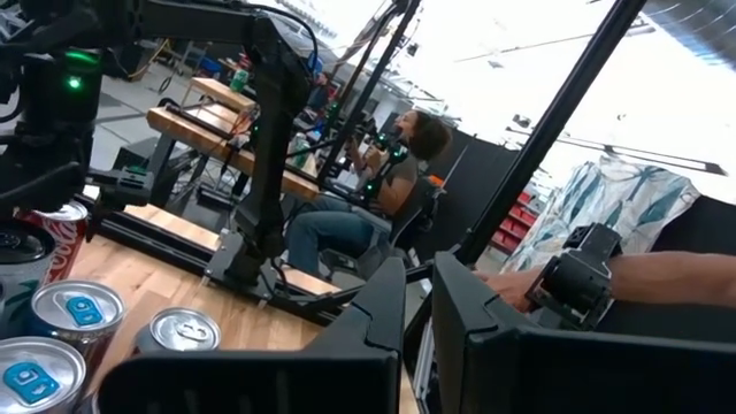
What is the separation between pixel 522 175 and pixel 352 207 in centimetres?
140.5

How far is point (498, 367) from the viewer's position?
0.170 ft

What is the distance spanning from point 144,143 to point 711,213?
9.769ft

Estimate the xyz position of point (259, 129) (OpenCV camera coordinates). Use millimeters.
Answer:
(-170, -123, 569)

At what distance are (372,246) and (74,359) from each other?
1.839 metres

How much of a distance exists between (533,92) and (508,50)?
0.612m

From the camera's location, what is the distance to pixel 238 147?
5.386ft

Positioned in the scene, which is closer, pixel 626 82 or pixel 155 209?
pixel 155 209

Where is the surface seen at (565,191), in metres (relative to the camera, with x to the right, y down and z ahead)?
(1.678, -0.161, 3.190)

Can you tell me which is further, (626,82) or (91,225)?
(626,82)

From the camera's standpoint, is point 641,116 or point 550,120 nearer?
point 550,120

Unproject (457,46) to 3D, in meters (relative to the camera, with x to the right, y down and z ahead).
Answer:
(1.125, -2.119, 4.803)

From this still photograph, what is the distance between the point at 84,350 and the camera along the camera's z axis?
0.236m

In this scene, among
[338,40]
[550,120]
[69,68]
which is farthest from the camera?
[338,40]

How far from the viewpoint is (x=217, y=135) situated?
166.8 cm

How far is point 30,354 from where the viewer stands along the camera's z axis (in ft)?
0.664

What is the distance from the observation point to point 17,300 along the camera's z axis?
9.20 inches

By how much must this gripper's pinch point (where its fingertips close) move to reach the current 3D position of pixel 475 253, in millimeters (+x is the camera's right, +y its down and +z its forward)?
(202, 69, 642)

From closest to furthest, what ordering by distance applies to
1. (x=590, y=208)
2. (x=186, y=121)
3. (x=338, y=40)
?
(x=186, y=121) < (x=590, y=208) < (x=338, y=40)

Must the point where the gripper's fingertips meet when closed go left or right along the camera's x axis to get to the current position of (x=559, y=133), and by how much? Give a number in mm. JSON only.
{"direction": "right", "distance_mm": 347}

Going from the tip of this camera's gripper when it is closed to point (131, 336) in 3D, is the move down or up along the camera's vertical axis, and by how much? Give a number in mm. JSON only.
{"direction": "down", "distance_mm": 142}

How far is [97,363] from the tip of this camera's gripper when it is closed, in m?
0.261

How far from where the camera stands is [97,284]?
0.893ft

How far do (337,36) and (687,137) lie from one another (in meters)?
3.996

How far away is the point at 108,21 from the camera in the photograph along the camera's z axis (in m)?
0.332

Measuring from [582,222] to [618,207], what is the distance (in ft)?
1.136

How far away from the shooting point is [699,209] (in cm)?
176.3
